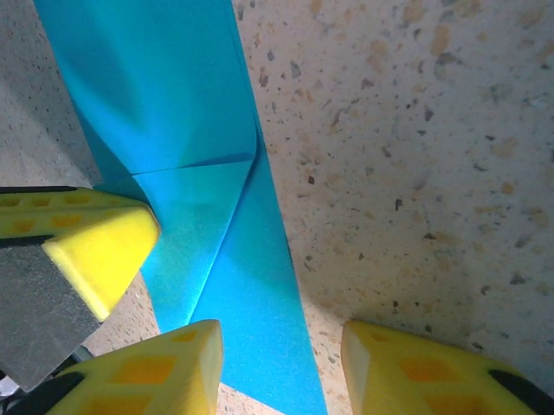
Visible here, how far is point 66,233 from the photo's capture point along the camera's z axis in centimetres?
10.4

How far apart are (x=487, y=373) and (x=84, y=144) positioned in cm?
17.9

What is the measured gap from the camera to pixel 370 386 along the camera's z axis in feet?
0.230

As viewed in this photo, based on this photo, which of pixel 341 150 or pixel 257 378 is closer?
pixel 341 150

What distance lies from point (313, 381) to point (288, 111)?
8.4 centimetres

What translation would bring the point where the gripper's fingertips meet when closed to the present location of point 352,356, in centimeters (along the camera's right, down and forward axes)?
(1.7, 0.2, -0.9)

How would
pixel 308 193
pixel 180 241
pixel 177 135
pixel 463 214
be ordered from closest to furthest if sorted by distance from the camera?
pixel 463 214 < pixel 308 193 < pixel 177 135 < pixel 180 241

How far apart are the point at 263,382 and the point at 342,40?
0.117m

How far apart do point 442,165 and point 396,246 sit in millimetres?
21

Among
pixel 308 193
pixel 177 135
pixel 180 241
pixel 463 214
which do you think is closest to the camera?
pixel 463 214

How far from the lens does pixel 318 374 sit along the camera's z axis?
0.348ft

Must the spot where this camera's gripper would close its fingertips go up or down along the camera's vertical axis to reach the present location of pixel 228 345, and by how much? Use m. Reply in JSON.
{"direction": "down", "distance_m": 0.019}

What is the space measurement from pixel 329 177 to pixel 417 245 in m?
0.025

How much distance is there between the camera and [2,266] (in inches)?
3.79

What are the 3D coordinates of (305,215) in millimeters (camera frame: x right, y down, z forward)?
(7, 1, 89)

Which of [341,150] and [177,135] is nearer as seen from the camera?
[341,150]

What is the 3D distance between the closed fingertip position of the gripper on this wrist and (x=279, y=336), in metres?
0.021

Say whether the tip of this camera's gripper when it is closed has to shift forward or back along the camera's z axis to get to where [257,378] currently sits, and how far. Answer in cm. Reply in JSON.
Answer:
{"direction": "forward", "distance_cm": 3.6}

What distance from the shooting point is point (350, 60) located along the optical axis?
0.068 m

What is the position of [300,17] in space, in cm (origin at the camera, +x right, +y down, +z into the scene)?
(0.5, -4.1, 7.2)

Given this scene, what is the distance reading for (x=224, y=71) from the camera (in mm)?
91

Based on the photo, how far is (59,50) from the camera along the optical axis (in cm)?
14.8

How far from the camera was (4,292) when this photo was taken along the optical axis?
0.099 m

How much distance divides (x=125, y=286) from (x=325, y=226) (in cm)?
7.9

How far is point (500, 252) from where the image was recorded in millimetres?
62

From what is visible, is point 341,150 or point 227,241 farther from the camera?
point 227,241

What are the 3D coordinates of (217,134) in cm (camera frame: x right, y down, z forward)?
(-1.8, -2.3, 10.0)
